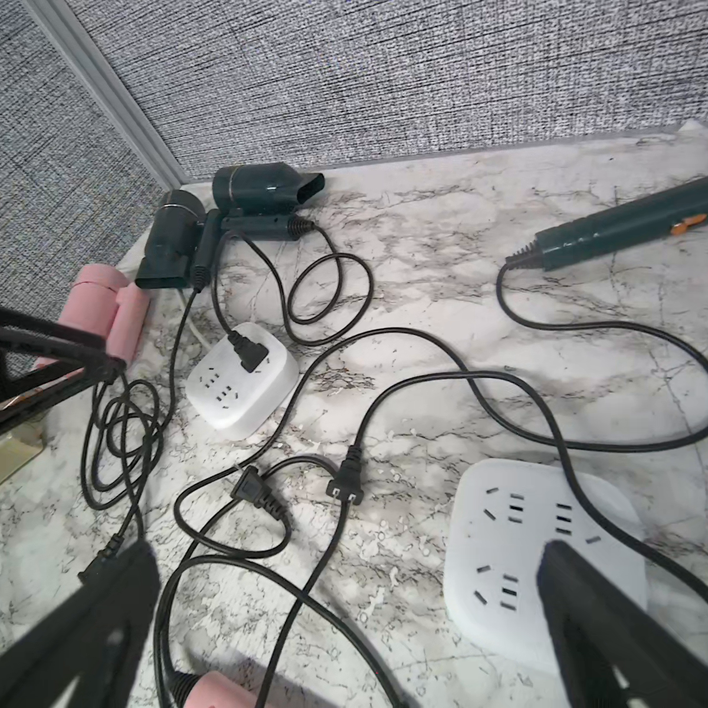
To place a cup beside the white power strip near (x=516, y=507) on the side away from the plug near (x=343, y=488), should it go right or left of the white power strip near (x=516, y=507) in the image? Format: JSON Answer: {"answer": "right"}
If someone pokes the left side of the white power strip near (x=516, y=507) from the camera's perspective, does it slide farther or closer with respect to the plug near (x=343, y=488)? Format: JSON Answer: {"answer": "farther"}
